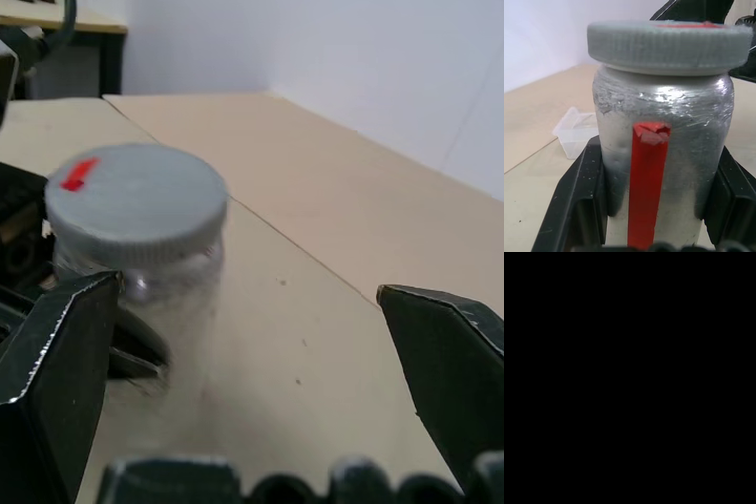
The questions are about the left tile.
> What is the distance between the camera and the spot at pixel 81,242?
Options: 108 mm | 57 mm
108 mm
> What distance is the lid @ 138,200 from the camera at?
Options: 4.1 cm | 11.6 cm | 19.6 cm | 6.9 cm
11.6 cm
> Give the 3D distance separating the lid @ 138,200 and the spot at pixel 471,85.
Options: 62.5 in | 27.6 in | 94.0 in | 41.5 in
27.6 in
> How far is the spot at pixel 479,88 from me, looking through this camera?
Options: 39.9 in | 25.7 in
25.7 in
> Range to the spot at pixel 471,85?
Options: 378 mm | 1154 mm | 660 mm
660 mm
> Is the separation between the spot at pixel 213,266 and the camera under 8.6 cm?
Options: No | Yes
No
